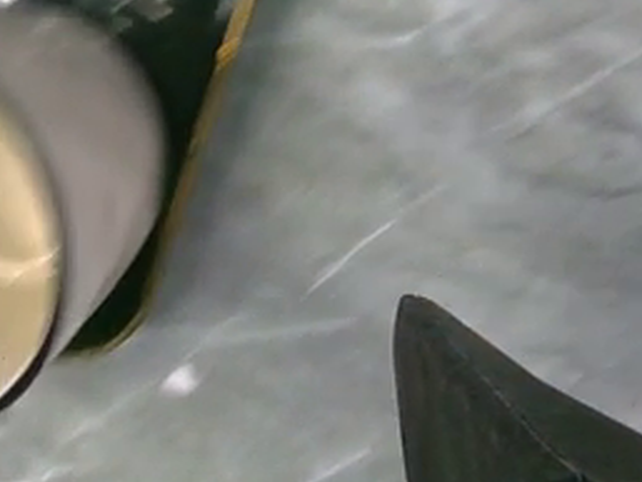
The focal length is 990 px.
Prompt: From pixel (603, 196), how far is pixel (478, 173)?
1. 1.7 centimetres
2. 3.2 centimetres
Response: 2.

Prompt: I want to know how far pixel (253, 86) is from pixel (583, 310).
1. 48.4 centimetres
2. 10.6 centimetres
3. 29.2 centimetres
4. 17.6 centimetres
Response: 2.

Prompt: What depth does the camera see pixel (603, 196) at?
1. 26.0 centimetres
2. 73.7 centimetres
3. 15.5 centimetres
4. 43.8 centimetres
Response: 1.

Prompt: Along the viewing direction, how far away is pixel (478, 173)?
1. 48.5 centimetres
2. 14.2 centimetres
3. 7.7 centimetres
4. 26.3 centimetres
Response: 4.

